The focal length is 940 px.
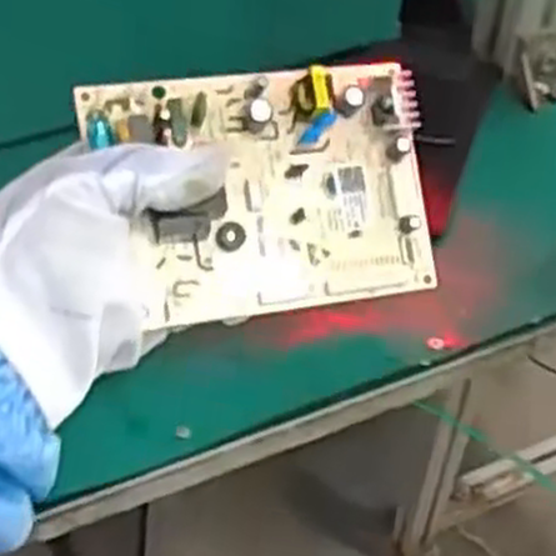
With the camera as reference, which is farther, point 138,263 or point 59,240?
point 138,263

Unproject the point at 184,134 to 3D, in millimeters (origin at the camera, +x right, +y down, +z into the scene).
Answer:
(-36, -55, 380)

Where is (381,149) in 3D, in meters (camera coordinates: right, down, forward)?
(0.046, -0.056, 0.419)

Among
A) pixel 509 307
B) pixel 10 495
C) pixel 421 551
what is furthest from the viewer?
pixel 421 551

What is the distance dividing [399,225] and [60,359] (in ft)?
0.517

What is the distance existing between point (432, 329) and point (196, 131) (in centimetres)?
14.3

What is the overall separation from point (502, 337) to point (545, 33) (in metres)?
0.205

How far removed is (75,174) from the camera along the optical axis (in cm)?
34.8

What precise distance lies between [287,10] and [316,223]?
1.057 feet

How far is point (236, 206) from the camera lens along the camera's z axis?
1.311 ft

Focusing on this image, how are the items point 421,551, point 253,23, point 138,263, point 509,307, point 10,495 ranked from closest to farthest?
point 10,495, point 138,263, point 509,307, point 253,23, point 421,551

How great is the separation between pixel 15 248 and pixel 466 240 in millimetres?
241

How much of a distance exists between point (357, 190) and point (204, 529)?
43.23 inches

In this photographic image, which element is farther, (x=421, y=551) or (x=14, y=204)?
(x=421, y=551)

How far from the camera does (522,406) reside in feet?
4.789

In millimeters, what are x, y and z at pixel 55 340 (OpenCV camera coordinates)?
(-79, 23, 344)

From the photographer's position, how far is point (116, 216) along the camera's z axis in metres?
0.351

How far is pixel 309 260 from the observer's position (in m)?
0.406

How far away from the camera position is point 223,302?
39.3cm

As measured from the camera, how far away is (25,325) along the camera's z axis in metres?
0.336

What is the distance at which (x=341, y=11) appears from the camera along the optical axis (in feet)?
2.256

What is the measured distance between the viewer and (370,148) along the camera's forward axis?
0.419 m

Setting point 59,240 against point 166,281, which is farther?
point 166,281
